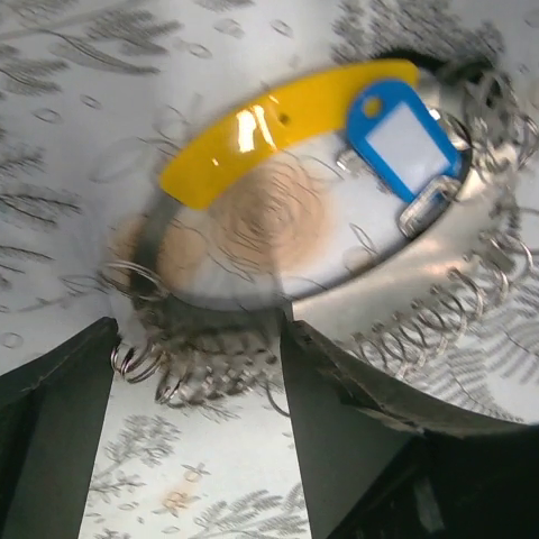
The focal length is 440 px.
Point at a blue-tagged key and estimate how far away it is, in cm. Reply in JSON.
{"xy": [391, 128], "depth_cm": 13.3}
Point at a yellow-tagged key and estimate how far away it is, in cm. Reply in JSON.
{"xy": [309, 107], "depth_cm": 13.1}
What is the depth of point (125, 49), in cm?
12.2
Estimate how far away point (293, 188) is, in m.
0.141
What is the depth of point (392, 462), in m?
0.065
